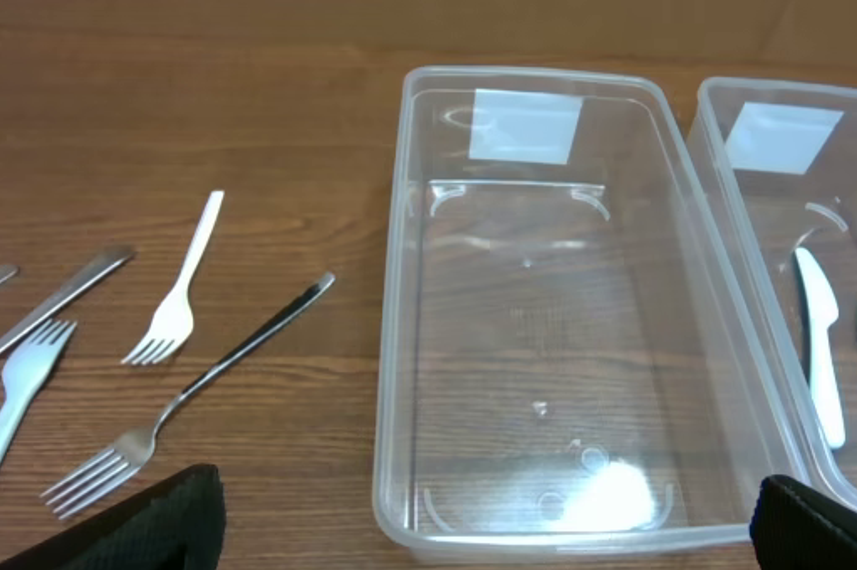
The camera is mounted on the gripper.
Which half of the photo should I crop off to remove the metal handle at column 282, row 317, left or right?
Left.
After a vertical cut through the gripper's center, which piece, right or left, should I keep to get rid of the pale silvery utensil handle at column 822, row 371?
Left.
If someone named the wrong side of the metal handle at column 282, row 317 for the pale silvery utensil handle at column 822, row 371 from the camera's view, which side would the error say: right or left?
Left.
